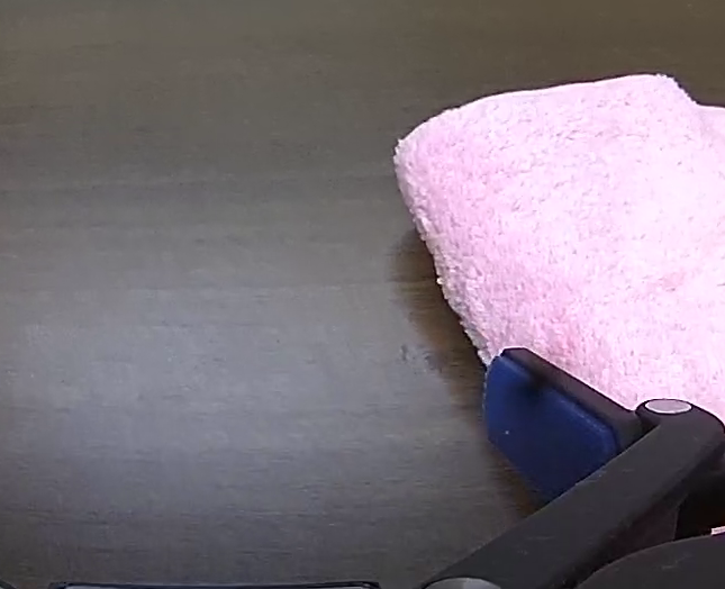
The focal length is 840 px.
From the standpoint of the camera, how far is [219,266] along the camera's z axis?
0.234 m

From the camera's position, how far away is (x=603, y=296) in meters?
0.189

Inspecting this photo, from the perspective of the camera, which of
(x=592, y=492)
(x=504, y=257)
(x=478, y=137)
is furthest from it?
(x=478, y=137)

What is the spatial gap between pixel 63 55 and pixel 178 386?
198mm

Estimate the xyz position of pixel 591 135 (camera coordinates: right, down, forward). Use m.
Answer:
(0.065, -0.042, 0.227)

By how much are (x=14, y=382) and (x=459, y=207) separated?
122 mm

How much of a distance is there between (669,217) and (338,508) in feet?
0.349

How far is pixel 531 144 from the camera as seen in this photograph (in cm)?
22.5

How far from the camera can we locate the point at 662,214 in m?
0.203

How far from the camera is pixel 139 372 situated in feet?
0.671

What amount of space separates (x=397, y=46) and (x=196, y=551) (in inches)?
9.12

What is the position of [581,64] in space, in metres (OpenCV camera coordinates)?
(0.090, -0.089, 0.322)

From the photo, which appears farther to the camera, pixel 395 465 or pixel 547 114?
pixel 547 114

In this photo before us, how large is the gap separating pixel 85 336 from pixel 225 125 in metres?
0.107

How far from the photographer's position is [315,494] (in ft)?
0.592

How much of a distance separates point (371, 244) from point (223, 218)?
0.152 ft

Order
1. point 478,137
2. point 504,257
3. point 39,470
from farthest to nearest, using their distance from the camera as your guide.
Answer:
point 478,137 → point 504,257 → point 39,470

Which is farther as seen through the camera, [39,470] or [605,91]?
[605,91]

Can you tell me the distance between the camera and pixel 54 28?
35.3 cm

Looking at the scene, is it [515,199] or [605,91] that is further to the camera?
[605,91]

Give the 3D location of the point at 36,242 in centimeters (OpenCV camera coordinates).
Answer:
(-9.8, -1.4, 24.1)

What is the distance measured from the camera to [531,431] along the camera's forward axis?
0.135 metres

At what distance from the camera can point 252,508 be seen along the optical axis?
0.177m
